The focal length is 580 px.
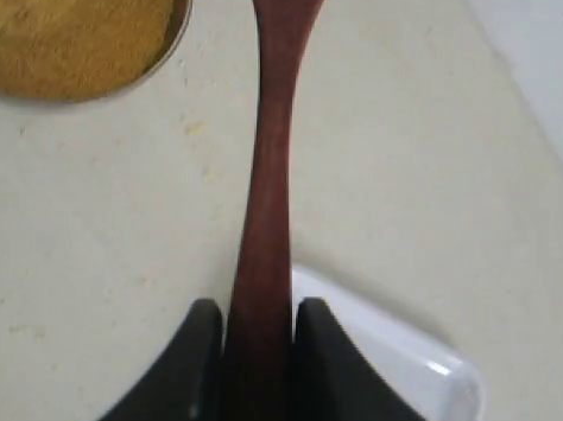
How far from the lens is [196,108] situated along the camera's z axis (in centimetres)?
35.3

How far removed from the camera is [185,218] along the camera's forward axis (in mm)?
345

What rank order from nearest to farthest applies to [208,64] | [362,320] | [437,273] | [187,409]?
[187,409] < [208,64] < [362,320] < [437,273]

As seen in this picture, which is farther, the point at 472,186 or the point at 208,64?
the point at 472,186

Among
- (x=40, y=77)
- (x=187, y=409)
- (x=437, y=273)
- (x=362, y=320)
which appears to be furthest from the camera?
(x=437, y=273)

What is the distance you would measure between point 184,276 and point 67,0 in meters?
0.162

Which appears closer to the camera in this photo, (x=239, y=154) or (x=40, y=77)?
(x=40, y=77)

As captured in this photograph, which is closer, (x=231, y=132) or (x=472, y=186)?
(x=231, y=132)

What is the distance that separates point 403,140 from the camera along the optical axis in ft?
1.380

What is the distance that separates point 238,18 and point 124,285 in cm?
18.1

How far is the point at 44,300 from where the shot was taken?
0.309m

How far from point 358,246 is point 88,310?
0.177 meters

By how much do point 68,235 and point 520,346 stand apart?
33.4cm

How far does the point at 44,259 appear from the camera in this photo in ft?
1.017

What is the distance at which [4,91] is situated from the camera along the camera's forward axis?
0.264 meters

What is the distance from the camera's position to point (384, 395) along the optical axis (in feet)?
0.278

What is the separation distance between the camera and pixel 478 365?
1.413 ft

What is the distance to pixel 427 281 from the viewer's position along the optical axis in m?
0.418

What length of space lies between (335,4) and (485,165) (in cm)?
16.7

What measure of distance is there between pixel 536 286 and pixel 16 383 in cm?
37.0

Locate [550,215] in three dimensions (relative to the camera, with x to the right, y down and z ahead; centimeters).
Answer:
(21.3, 0.3, 47.7)

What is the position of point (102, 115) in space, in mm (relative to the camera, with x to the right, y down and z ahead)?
(-101, -54, 328)

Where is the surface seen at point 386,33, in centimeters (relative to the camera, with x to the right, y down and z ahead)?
(7.6, -12.8, 42.2)
